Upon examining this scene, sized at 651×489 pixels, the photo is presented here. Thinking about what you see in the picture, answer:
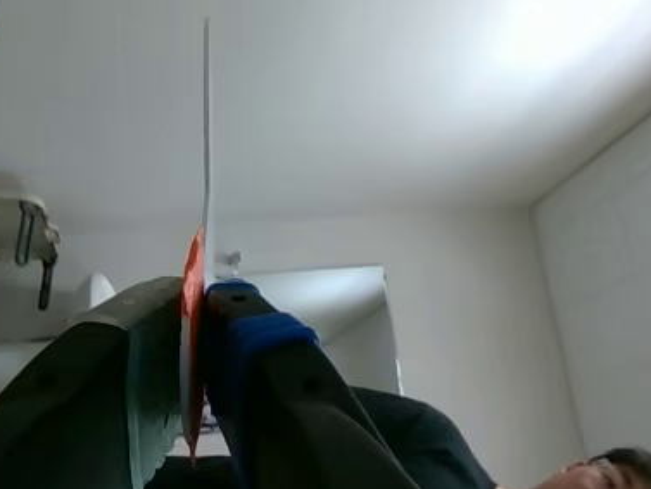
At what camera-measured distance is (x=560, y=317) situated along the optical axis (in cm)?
256.3

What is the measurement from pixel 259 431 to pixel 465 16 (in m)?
1.549

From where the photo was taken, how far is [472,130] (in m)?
2.039

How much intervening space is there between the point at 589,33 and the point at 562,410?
4.695 ft

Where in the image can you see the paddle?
(204, 135)

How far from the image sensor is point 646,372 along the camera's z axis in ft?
6.996

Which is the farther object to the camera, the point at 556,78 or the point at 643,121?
the point at 643,121

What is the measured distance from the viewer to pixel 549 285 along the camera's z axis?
2612 millimetres

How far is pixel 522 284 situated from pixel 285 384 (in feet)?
8.693

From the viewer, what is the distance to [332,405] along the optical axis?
8.6cm

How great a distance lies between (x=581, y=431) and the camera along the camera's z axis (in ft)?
8.116

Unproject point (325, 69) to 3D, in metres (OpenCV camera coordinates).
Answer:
(-0.003, -0.418, 1.658)

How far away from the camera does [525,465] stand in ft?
8.044

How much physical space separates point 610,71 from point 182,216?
1.417 meters

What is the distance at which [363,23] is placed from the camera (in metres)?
1.508

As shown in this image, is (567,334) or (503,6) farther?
(567,334)

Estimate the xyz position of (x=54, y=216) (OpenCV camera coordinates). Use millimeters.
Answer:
(-929, -96, 2250)

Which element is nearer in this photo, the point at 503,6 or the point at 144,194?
the point at 503,6
